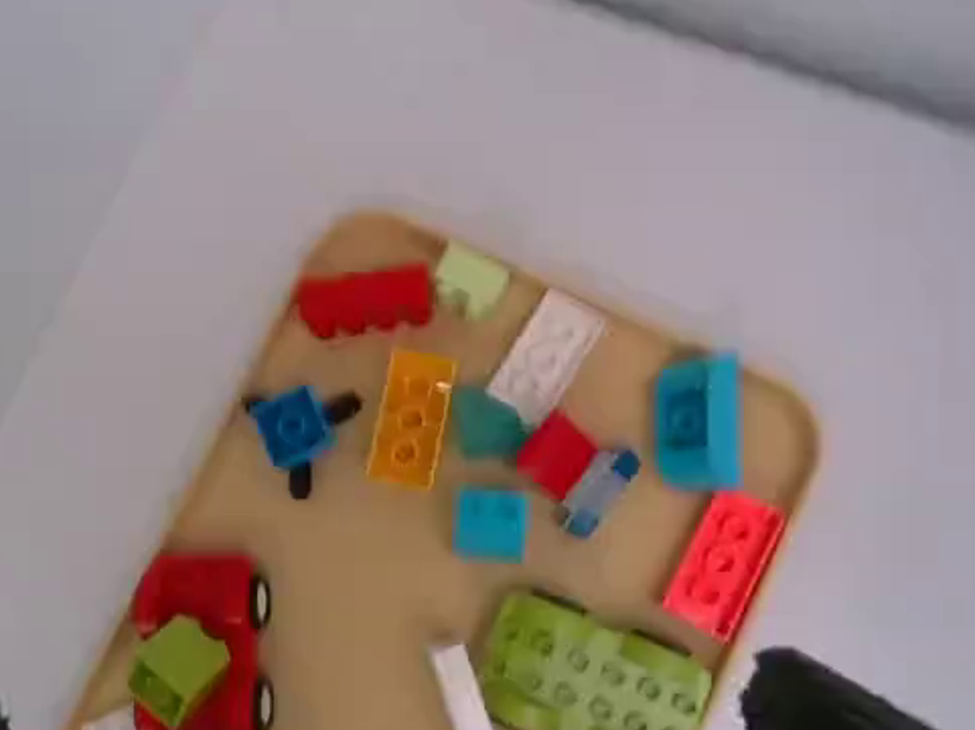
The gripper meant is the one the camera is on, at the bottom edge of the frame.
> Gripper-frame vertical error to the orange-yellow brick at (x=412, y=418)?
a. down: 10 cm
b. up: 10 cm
a
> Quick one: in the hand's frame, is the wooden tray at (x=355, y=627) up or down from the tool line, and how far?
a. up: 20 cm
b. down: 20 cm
b
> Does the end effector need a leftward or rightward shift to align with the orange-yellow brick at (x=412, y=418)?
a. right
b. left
a
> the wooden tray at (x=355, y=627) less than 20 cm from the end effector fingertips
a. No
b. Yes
a
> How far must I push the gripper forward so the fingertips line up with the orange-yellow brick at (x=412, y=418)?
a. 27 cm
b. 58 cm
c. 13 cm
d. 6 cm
a
